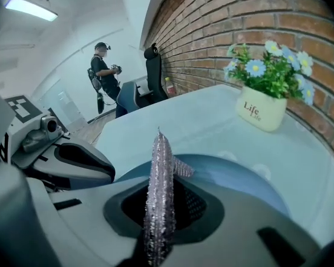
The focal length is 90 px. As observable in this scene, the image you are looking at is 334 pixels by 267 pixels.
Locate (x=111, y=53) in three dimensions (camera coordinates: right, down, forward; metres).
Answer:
(-1.451, -2.109, 1.709)

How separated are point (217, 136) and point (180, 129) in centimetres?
8.4

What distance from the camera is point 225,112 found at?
22.4cm

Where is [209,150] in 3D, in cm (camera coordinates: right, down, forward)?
(7.8, 3.0, 15.9)

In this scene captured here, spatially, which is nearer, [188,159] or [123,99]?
[188,159]

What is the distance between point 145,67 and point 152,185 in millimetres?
2849

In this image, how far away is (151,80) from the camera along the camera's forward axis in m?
1.197

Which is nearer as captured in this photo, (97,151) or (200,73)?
(97,151)

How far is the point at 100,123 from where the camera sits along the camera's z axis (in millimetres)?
2442

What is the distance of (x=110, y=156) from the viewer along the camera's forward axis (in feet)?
0.659

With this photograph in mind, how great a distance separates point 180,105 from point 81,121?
12.452 ft

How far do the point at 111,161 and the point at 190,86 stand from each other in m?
0.784

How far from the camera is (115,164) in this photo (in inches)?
7.11

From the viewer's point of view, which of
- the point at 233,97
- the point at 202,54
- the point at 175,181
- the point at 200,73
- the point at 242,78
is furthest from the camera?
the point at 200,73

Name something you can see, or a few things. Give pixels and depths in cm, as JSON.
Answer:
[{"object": "scrubber", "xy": [159, 154], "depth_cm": 9.1}]

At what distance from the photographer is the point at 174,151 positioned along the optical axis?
174mm

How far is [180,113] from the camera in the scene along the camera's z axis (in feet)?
0.881

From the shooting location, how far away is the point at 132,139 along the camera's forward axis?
0.231m
